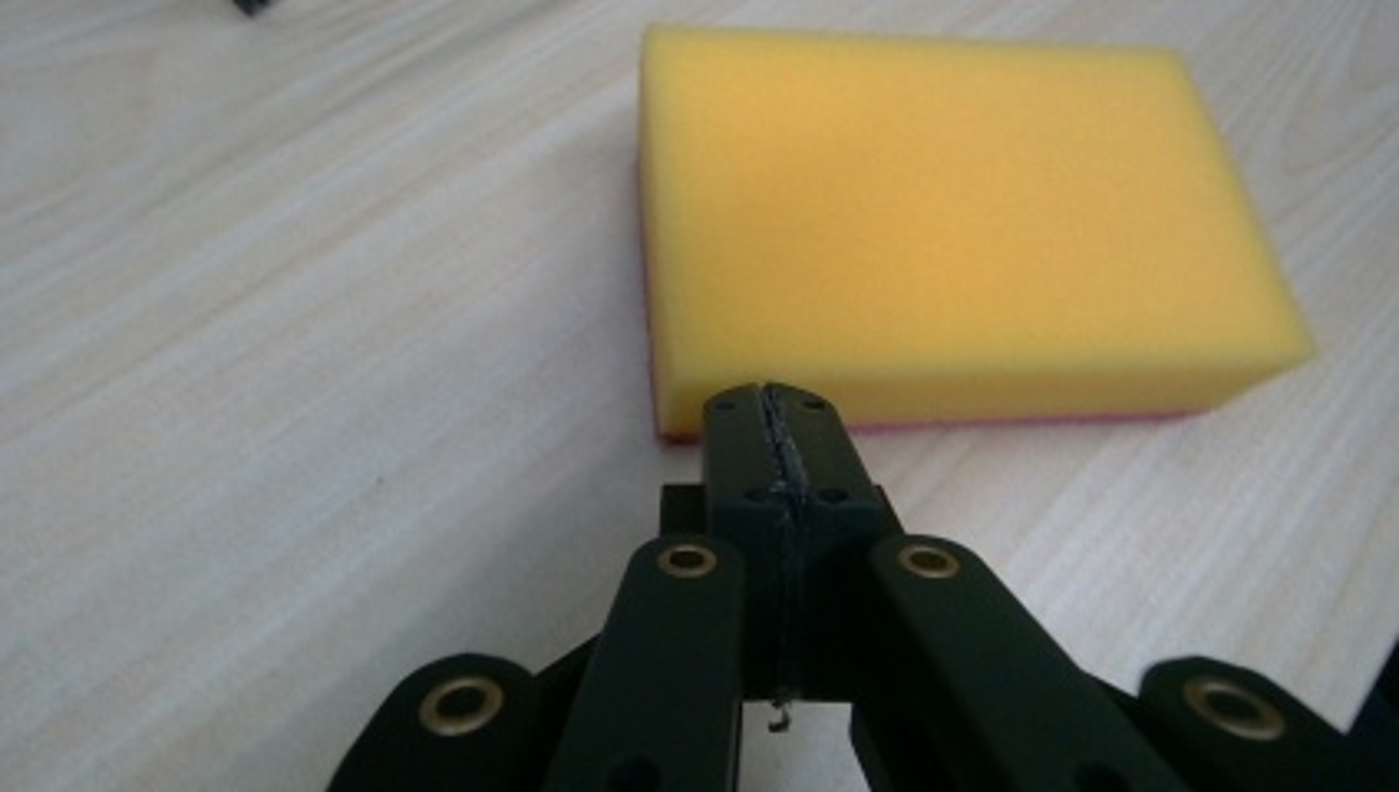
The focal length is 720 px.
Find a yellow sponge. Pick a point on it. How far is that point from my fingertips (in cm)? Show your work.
Where the fingertips would meet: at (760, 443), depth ~ 11.4 cm
Yellow sponge: at (958, 245), depth ~ 11.9 cm
Ahead = object depth - fingertip depth = 11.9 - 11.4 = 0.5 cm
Right of the fingertips ~ 3.4 cm
Down from the fingertips ~ -3.3 cm
Distance = sqrt(ahead**2 + right**2 + down**2) = sqrt(0.5**2 + 3.4**2 + (-3.3)**2) = 4.8 cm
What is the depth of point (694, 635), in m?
0.061
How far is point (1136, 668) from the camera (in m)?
0.126
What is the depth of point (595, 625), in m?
0.119
